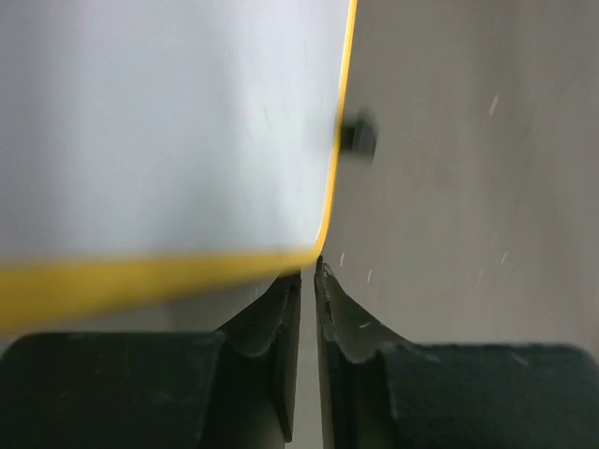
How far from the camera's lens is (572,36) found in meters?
0.271

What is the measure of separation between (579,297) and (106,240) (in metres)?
0.376

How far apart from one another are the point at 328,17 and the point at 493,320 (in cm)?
22.1

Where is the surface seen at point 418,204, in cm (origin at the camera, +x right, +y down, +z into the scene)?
(6.3, -1.1, 20.1)

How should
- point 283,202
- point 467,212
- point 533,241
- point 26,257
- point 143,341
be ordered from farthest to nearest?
point 533,241
point 467,212
point 283,202
point 26,257
point 143,341

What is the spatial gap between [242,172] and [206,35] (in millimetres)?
53

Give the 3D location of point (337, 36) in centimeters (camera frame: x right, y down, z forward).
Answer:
(1.5, -8.5, 16.3)

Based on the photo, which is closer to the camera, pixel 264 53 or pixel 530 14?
pixel 264 53

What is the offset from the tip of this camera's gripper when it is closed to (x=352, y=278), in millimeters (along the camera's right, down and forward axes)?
(23, 7, 32)

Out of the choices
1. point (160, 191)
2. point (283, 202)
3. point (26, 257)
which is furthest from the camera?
point (283, 202)

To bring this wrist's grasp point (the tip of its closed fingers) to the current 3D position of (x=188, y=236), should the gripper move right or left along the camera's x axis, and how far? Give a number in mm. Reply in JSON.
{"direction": "left", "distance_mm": 46}

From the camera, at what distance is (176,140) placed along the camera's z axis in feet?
0.454

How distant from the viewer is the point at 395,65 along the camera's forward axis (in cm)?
18.3

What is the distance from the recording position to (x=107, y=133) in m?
0.126

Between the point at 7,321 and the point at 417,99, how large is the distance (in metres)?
0.198

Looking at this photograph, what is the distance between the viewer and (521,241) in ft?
0.859

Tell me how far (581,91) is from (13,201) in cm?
37.1

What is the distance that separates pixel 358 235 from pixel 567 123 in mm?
220

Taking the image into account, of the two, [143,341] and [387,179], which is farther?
[387,179]

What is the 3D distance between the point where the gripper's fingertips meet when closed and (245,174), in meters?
0.048

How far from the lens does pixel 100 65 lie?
0.121 m

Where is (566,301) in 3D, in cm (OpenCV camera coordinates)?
(22.6, 6.6, 31.1)

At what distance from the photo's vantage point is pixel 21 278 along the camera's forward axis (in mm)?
114

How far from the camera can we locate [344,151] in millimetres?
168

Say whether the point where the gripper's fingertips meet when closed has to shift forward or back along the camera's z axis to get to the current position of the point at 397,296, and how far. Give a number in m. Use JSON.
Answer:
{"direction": "forward", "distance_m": 0.050}

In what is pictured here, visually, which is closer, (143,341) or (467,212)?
(143,341)

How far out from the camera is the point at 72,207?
123mm
